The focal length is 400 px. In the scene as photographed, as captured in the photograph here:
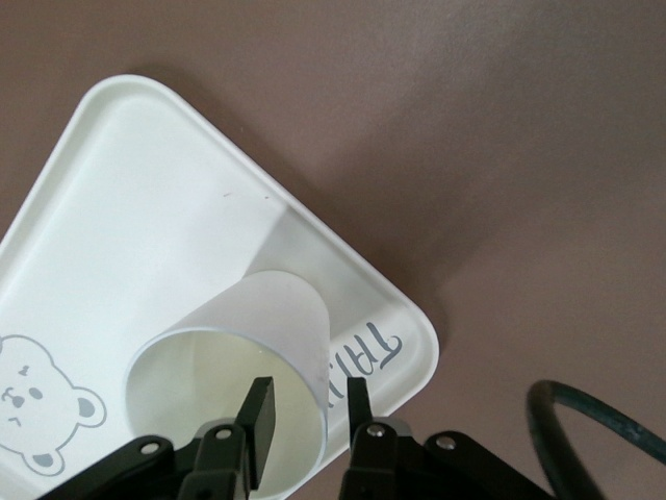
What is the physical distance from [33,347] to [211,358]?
5.57 inches

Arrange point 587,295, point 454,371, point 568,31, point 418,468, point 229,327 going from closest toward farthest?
point 418,468 → point 229,327 → point 568,31 → point 587,295 → point 454,371

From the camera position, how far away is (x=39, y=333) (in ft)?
0.806

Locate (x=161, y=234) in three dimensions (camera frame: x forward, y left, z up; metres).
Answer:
(0.214, 0.093, 0.009)

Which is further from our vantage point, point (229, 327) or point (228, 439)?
point (229, 327)

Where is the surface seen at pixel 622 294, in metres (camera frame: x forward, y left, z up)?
(0.197, -0.142, -0.021)

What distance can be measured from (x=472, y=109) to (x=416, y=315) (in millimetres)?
102

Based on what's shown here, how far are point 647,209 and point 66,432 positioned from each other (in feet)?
1.203

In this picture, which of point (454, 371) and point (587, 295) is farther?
point (454, 371)

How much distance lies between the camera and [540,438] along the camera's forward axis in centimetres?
8.9

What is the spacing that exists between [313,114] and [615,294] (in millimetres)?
172

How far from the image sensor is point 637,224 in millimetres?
186

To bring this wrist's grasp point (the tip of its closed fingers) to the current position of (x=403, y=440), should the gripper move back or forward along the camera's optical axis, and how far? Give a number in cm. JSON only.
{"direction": "back", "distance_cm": 4.2}

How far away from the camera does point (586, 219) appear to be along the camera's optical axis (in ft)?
0.619

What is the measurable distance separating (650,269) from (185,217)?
232 mm

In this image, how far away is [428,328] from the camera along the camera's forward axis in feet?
0.676

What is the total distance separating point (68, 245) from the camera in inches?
8.78

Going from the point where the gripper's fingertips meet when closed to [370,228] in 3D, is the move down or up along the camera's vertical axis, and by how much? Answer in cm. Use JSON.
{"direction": "up", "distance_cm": 7.1}

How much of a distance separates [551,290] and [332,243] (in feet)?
0.368

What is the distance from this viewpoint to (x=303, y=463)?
153 millimetres

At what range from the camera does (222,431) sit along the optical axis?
4.63 inches

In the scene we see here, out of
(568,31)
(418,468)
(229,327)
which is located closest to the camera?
(418,468)

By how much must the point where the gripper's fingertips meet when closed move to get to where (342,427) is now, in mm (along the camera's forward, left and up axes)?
(72, -15, -44)

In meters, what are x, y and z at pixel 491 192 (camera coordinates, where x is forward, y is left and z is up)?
(0.190, -0.074, 0.028)

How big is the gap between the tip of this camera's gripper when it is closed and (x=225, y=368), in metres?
0.055

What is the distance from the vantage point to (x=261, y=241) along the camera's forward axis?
20.8 cm

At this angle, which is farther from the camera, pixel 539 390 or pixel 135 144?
pixel 135 144
